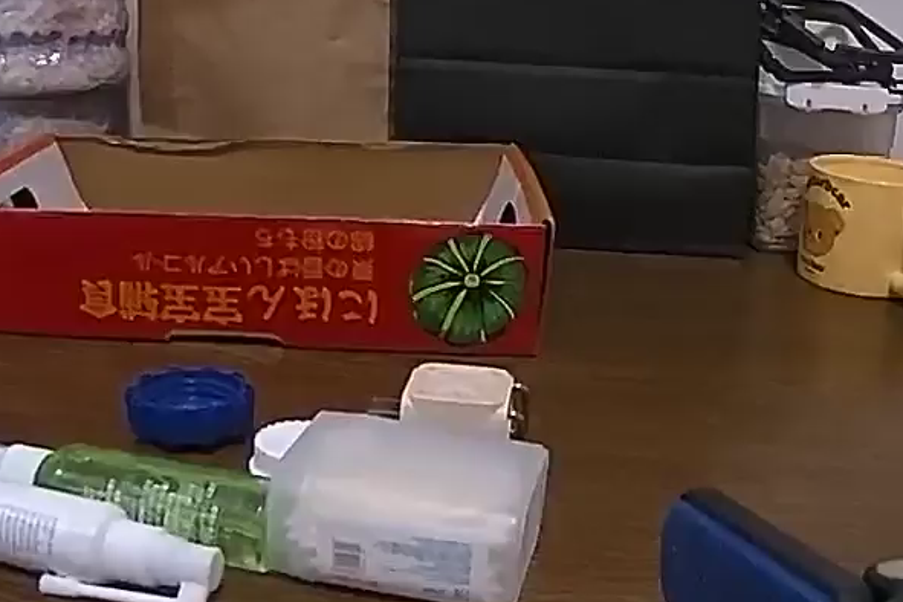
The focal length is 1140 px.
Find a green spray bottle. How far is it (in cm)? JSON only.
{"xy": [156, 486], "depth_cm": 37.7}
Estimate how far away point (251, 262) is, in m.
0.571
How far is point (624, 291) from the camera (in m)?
0.680
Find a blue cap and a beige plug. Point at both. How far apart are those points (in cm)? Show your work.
Blue cap: at (190, 405), depth ≈ 48.3 cm
Beige plug: at (457, 394), depth ≈ 44.6 cm
Gap across the image ≈ 11.0 cm
Depth gap = 48.3 - 44.6 = 3.7 cm
Total distance = √(gap across the image² + depth gap²) = √(11.0² + 3.7²) = 11.6 cm
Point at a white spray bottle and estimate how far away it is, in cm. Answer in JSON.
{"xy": [64, 532], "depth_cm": 35.2}
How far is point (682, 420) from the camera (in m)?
0.494
